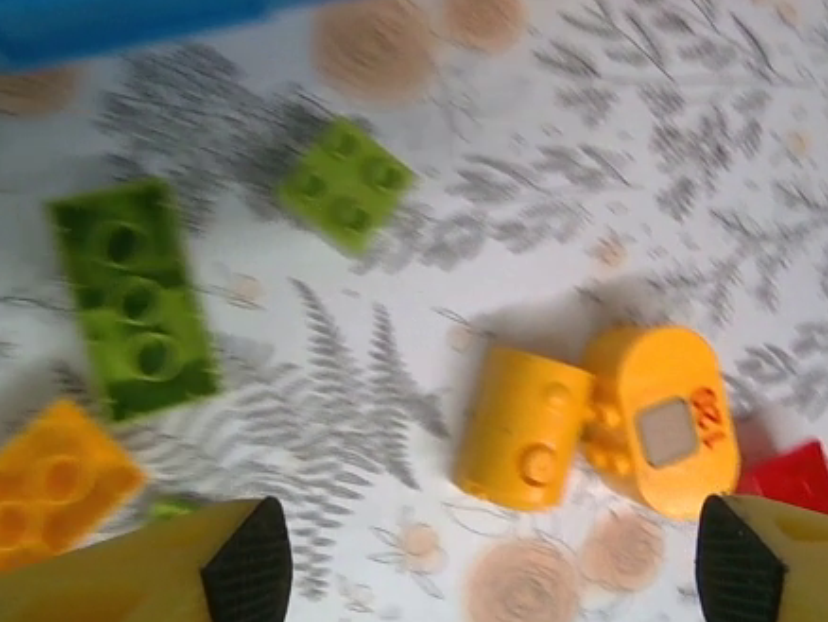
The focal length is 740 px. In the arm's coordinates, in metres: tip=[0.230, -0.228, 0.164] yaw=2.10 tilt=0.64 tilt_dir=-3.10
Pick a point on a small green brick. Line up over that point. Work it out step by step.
Small green brick: pixel (345, 182)
Where the gripper would land: (336, 418)
Gap right in the image: about -0.001 m
Gap up in the image: about 0.072 m
Image right, in the arm's axes = (cos(yaw), sin(yaw)) = (cos(2.10), sin(2.10)) = (-0.505, 0.863)
Image up, in the arm's axes = (-sin(yaw), cos(yaw)) = (-0.863, -0.505)
Move = gap right * image right + gap up * image up = -0.001 * (-0.505, 0.863) + 0.072 * (-0.863, -0.505) = (-0.062, -0.037) m
Target = tip + move = (0.230, -0.228) + (-0.062, -0.037) = (0.168, -0.265) m
Length of the move = sqrt((-0.062)^2 + (-0.037)^2) = 0.072 m
Already lined up (within 0.02 m)? 0.072 >= 0.02, so no
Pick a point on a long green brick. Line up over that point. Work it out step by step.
Long green brick: pixel (135, 295)
Where the gripper would land: (336, 418)
Gap right in the image: about -0.058 m
Gap up in the image: about 0.037 m
Image right, in the arm's axes = (cos(yaw), sin(yaw)) = (cos(2.10), sin(2.10)) = (-0.505, 0.863)
Image up, in the arm's axes = (-sin(yaw), cos(yaw)) = (-0.863, -0.505)
Move = gap right * image right + gap up * image up = -0.058 * (-0.505, 0.863) + 0.037 * (-0.863, -0.505) = (-0.003, -0.069) m
Target = tip + move = (0.230, -0.228) + (-0.003, -0.069) = (0.227, -0.297) m
Length of the move = sqrt((-0.003)^2 + (-0.069)^2) = 0.069 m
Already lined up (within 0.02 m)? 0.069 >= 0.02, so no
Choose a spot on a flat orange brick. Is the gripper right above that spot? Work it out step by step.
Flat orange brick: pixel (0, 498)
Where the gripper would land: (336, 418)
Gap right in the image: about -0.089 m
Gap up in the image: about -0.015 m
Image right, in the arm's axes = (cos(yaw), sin(yaw)) = (cos(2.10), sin(2.10)) = (-0.505, 0.863)
Image up, in the arm's axes = (-sin(yaw), cos(yaw)) = (-0.863, -0.505)
Move = gap right * image right + gap up * image up = -0.089 * (-0.505, 0.863) + (-0.015) * (-0.863, -0.505) = (0.058, -0.069) m
Target = tip + move = (0.230, -0.228) + (0.058, -0.069) = (0.288, -0.297) m
Length of the move = sqrt(0.058^2 + (-0.069)^2) = 0.090 m
Lined up (within 0.02 m)? 0.090 >= 0.02, so no
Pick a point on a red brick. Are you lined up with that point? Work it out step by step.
Red brick: pixel (794, 477)
Where the gripper would land: (336, 418)
Gap right in the image: about 0.158 m
Gap up in the image: about -0.027 m
Image right, in the arm's axes = (cos(yaw), sin(yaw)) = (cos(2.10), sin(2.10)) = (-0.505, 0.863)
Image up, in the arm's axes = (-sin(yaw), cos(yaw)) = (-0.863, -0.505)
Move = gap right * image right + gap up * image up = 0.158 * (-0.505, 0.863) + (-0.027) * (-0.863, -0.505) = (-0.056, 0.150) m
Target = tip + move = (0.230, -0.228) + (-0.056, 0.150) = (0.174, -0.078) m
Length of the move = sqrt((-0.056)^2 + 0.150^2) = 0.160 m
Lined up (within 0.02 m)? 0.160 >= 0.02, so no
